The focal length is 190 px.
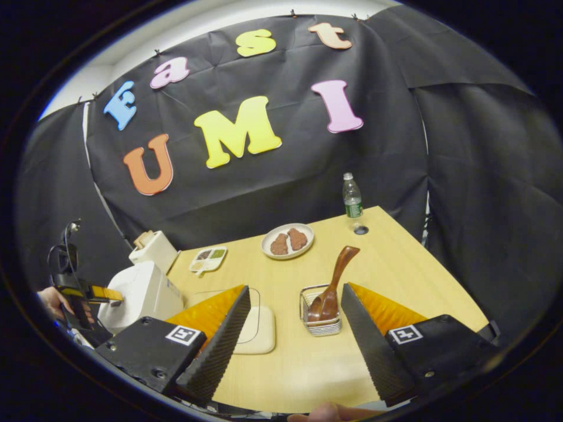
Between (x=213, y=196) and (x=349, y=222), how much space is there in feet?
2.014

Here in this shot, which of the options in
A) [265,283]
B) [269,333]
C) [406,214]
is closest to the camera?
[269,333]

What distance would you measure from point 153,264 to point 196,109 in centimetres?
77.8

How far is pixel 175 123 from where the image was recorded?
2.377 ft

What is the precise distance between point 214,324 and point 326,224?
70.3cm

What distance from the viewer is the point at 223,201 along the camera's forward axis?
85.4 cm

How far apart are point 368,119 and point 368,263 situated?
0.738 meters

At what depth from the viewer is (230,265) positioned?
2.174ft

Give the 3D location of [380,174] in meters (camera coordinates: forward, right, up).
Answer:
(0.826, 0.489, 0.210)

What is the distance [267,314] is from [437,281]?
433 millimetres

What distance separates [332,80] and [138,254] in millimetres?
1234

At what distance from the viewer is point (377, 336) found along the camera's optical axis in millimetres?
63

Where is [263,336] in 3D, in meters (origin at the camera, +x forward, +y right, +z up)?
(0.315, -0.045, -0.302)

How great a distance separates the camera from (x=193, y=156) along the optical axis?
0.789 m

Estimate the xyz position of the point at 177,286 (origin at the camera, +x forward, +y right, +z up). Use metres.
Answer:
(0.596, -0.408, -0.325)

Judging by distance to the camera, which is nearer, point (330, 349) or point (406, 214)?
point (330, 349)

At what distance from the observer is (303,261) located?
22.66 inches

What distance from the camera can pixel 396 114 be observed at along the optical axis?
0.701 metres

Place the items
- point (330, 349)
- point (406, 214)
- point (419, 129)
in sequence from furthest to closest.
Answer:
1. point (406, 214)
2. point (419, 129)
3. point (330, 349)

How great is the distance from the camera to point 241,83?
68.4 cm

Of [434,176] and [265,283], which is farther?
[434,176]

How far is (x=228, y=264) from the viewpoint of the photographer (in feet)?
2.188

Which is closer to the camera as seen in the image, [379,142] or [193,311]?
[193,311]
